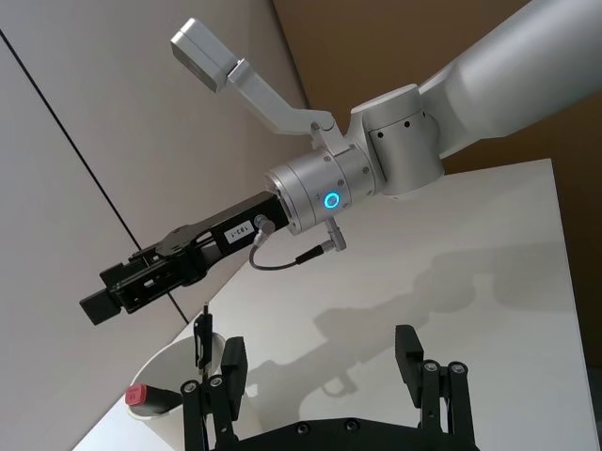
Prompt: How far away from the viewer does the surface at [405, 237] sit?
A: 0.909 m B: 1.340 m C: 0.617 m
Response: C

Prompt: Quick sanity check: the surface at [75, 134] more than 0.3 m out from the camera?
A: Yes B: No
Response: A

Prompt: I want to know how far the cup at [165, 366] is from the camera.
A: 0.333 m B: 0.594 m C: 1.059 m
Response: A

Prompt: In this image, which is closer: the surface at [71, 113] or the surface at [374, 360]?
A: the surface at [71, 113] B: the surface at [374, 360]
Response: B

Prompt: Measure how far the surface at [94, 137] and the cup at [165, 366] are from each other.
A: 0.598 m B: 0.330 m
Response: B

